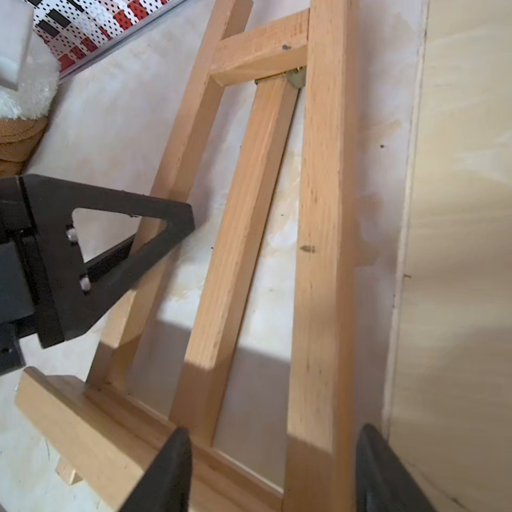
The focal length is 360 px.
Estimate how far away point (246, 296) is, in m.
0.180
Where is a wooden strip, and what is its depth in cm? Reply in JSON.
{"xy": [236, 253], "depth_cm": 17.3}
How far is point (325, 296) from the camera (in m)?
0.125
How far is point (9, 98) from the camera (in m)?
0.373
